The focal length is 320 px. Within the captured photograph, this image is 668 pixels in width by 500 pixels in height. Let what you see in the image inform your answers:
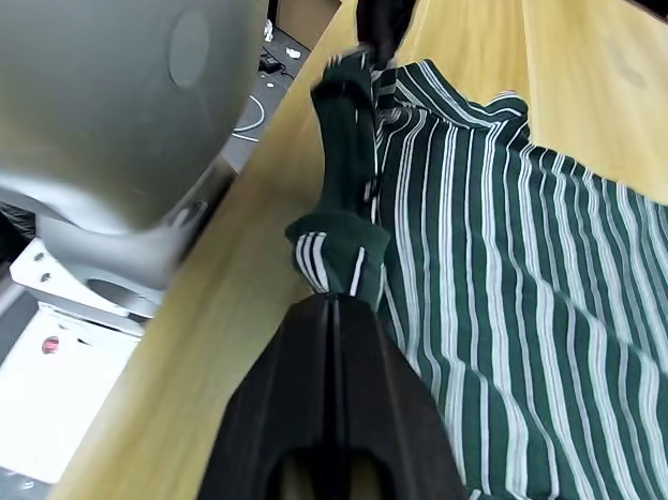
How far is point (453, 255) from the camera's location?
21.1cm

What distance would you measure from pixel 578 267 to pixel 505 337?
0.102 m

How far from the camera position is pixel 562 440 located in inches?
6.85

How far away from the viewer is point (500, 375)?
7.31 inches

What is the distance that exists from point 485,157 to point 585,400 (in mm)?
190

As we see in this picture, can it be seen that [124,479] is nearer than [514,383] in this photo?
Yes

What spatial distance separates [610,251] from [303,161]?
10.03 inches

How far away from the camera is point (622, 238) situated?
275 mm

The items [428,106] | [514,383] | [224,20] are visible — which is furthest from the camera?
[428,106]

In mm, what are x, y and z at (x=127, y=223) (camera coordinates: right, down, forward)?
(-90, -11, 142)

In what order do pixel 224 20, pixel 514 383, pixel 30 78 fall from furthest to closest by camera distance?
pixel 514 383 → pixel 224 20 → pixel 30 78

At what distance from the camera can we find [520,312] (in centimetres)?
20.1

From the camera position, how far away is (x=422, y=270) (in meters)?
0.203

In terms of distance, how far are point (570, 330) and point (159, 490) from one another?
0.810ft

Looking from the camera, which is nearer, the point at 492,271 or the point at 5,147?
the point at 5,147

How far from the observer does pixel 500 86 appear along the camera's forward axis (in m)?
0.370

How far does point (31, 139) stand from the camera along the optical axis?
0.096 metres

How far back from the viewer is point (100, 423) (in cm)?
14.0

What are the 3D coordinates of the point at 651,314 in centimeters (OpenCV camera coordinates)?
(23.6, 4.8, 23.8)

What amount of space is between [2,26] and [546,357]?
0.270 metres

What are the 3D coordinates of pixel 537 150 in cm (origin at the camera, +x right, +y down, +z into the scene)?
(18.4, -9.0, 30.2)

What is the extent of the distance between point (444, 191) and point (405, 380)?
0.692 ft

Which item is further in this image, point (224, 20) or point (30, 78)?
point (224, 20)
